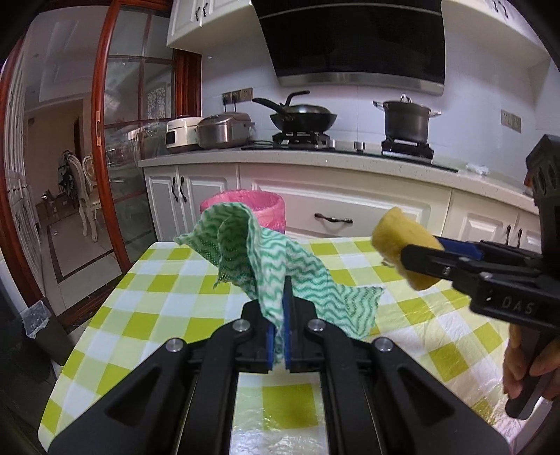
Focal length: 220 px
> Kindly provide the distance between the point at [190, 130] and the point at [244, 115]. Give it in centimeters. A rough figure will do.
35 centimeters
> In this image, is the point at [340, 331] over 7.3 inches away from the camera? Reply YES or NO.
NO
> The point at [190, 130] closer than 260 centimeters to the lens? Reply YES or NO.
YES
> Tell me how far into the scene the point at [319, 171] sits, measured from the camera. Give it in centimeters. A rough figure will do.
65 centimeters
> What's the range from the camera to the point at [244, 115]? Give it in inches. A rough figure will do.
44 inches
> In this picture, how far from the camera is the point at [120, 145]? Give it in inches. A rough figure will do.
41 inches
